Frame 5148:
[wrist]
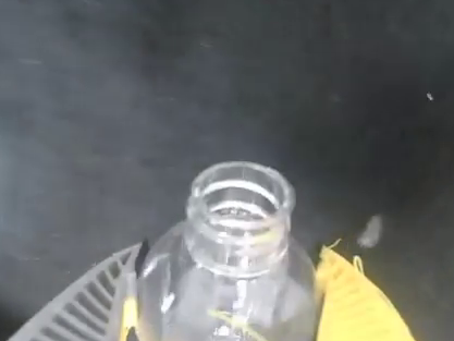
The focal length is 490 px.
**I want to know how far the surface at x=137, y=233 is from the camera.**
Around 0.182 meters.

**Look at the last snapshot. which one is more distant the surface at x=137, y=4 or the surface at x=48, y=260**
The surface at x=48, y=260 is the more distant one.

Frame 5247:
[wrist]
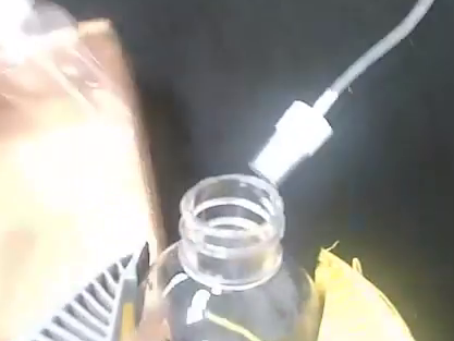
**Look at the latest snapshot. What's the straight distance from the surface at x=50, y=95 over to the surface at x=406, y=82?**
I get 0.210 meters.

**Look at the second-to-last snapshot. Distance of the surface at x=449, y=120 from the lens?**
I'd estimate 0.167 meters.

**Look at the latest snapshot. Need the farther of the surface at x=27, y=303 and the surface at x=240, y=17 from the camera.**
The more distant is the surface at x=240, y=17.

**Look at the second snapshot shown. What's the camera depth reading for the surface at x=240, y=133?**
About 0.300 meters.

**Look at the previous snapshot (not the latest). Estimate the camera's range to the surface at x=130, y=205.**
It's about 0.177 meters away.

